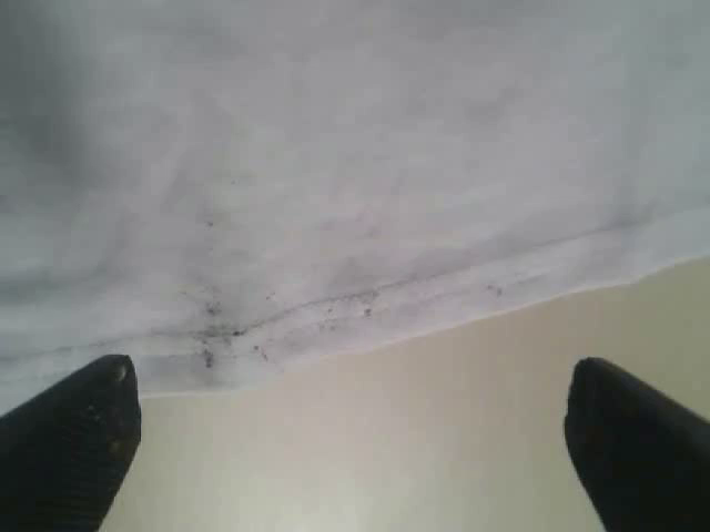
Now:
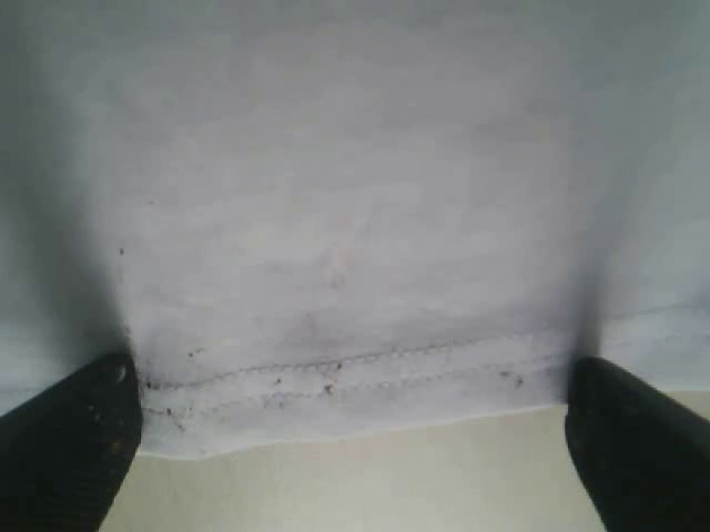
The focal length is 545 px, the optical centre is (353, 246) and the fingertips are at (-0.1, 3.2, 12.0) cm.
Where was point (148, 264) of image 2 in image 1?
[232, 232]
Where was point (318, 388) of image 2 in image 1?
[360, 312]
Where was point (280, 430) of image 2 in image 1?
[332, 346]
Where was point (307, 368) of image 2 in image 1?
[351, 298]
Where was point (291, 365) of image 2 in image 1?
[339, 297]
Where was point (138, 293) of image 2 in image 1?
[225, 256]
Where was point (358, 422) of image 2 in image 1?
[388, 334]
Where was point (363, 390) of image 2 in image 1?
[392, 311]
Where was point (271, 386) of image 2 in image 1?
[324, 314]
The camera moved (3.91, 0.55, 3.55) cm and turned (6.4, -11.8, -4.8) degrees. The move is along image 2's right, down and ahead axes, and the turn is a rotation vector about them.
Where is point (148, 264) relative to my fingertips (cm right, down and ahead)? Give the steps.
In image 1: (232, 232)
Lens distortion: small
Without the rotation = (232, 232) rotated by (-6.4, 11.8, 4.8) degrees = (345, 288)
Parallax in x = 345 - 148 = 197 px
Pixels from centre = 345 - 353 = -8 px
Depth = (focal length × move right - pixels from centre × move ahead) / parallax = (545 × 3.91 - (-8) × 3.55) / 197 = (2130.95 - (-28.4)) / 197 = 2159.35 / 197 = 11.0 cm
Right of the camera = (x - centre x) × depth / focal length = (148 - 353) × 11.0 / 545 = -4.1 cm
Down from the camera = (y - centre y) × depth / focal length = (264 - 246) × 11.0 / 545 = 0.4 cm
Offset = (right, down, depth) - fingertips = (-4.1, 0.4, 11.0) - (-0.1, 3.2, 12.0) = (-4.0, -2.8, -1.0) cm
If I closed now, would that point be between the fingertips? no
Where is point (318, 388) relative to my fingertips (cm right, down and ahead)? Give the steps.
In image 1: (360, 312)
Lens distortion: small
Without the rotation = (360, 312) rotated by (-6.4, 11.8, 4.8) degrees = (467, 383)
Parallax in x = 467 - 318 = 149 px
Pixels from centre = 467 - 353 = 114 px
Depth = (focal length × move right - pixels from centre × move ahead) / parallax = (545 × 3.91 - 114 × 3.55) / 149 = (2130.95 - 404.7) / 149 = 1726.25 / 149 = 11.6 cm
Right of the camera = (x - centre x) × depth / focal length = (318 - 353) × 11.6 / 545 = -0.7 cm
Down from the camera = (y - centre y) × depth / focal length = (388 - 246) × 11.6 / 545 = 3.0 cm
Offset = (right, down, depth) - fingertips = (-0.7, 3.0, 11.6) - (-0.1, 3.2, 12.0) = (-0.6, -0.2, -0.4) cm
If I closed now, would that point be between the fingertips? yes
